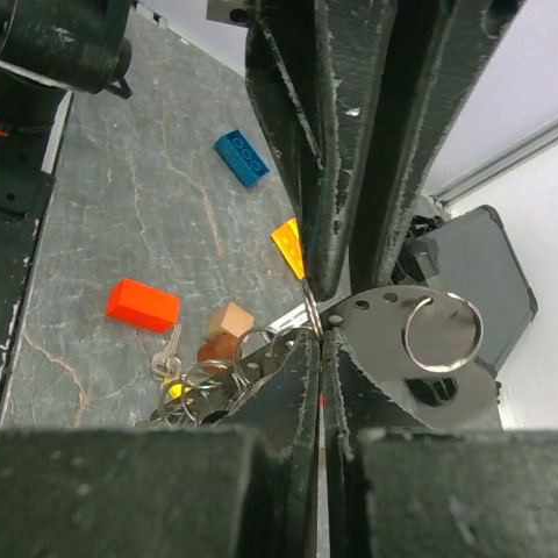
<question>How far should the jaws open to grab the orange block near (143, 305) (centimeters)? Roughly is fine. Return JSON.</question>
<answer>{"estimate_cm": 3}</answer>
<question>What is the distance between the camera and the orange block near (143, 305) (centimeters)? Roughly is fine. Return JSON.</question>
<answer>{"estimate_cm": 40}</answer>
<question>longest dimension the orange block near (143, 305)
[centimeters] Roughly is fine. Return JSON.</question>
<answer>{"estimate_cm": 6}</answer>
